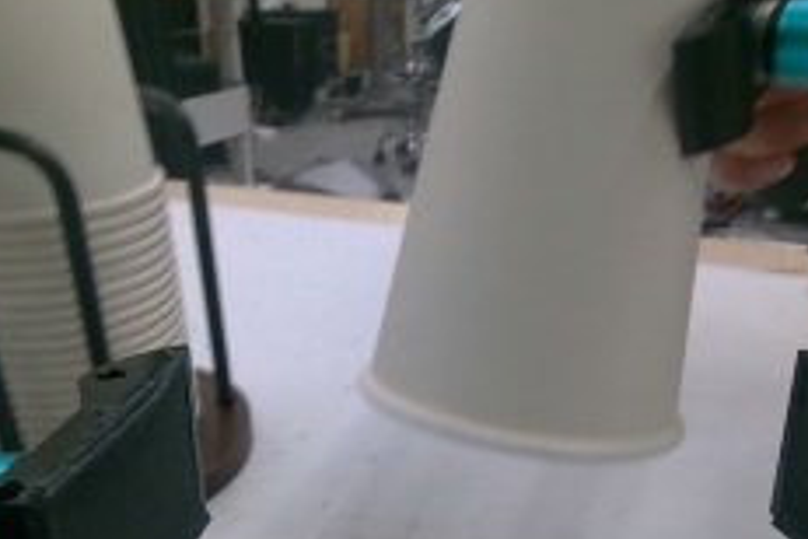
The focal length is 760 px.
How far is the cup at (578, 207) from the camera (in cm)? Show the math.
True size ≈ 5.8 cm
Edges: (416, 193), (701, 218)
Size in the image = √((701 − 416)² + (218 − 193)²) = 286 px
Distance from the camera = focal length × true size ÷ size in the image = 760 × 5.8 ÷ 286 = 15.4 cm
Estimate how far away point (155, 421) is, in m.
0.087
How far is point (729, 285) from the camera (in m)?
0.469
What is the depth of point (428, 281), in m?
0.155
